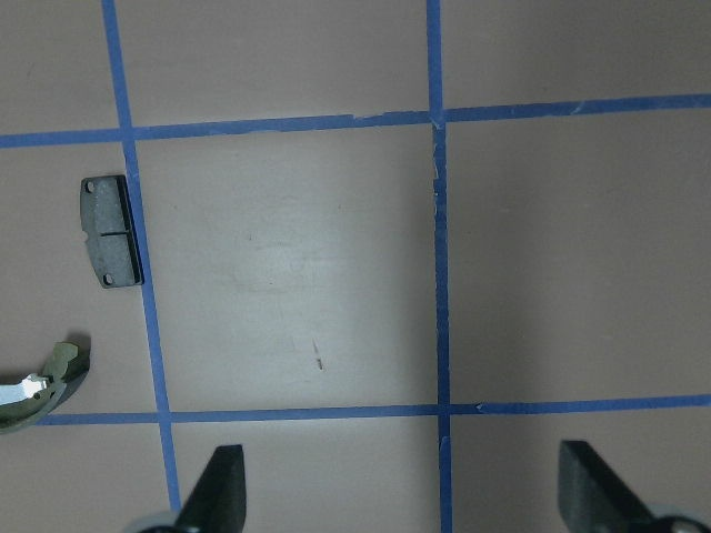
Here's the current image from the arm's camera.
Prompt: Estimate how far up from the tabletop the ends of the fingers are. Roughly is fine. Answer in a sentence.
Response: I'd estimate 261 mm.

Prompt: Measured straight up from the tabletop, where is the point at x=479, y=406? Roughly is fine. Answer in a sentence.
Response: It's 0 mm up.

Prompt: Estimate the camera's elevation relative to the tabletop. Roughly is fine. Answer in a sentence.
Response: It's 407 mm up.

